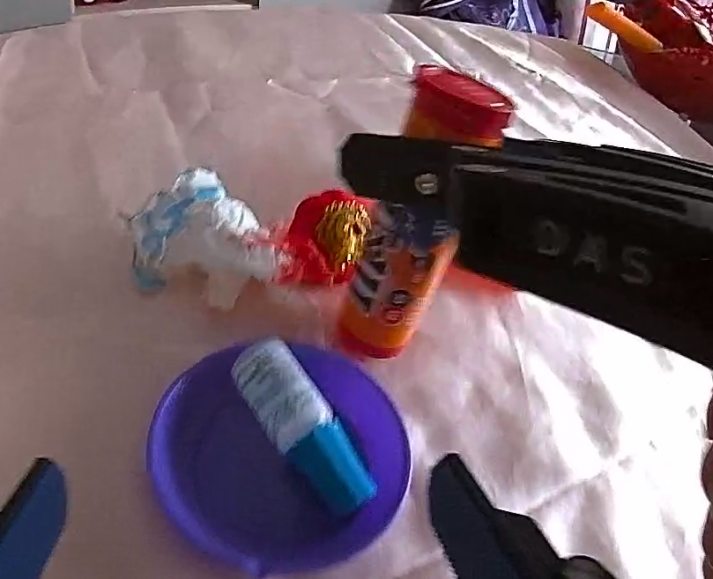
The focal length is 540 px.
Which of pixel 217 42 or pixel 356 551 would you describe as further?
pixel 217 42

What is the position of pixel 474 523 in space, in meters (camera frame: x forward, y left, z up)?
(0.092, -0.023, -0.042)

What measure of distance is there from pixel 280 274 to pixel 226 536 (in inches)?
3.35

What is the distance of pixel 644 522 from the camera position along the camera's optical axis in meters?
0.165

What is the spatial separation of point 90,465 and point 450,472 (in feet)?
0.337

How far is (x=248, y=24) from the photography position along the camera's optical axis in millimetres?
399

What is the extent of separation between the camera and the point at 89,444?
0.468ft

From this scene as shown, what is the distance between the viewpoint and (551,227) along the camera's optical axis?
0.233 ft

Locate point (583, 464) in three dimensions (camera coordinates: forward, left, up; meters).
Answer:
(0.177, -0.084, -0.061)

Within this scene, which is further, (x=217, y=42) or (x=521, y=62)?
(x=521, y=62)

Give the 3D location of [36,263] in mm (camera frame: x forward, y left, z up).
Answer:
(185, 123, 11)

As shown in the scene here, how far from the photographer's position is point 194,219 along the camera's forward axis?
0.577ft

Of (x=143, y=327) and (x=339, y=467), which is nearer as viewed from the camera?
(x=339, y=467)

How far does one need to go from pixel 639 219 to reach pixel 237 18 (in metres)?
0.426

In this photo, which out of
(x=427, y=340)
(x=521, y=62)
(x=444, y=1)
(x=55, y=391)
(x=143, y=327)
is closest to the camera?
(x=55, y=391)

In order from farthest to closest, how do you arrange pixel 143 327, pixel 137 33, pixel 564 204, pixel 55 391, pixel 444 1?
pixel 444 1 > pixel 137 33 > pixel 143 327 > pixel 55 391 > pixel 564 204

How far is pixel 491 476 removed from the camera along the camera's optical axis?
6.57 inches

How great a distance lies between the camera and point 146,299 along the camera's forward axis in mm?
186

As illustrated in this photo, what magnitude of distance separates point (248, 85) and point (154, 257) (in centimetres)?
18.8

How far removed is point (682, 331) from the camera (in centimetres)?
6.2

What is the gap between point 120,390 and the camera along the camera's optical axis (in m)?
0.158

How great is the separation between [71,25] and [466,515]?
0.440 meters

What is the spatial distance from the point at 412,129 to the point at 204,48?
27.6cm
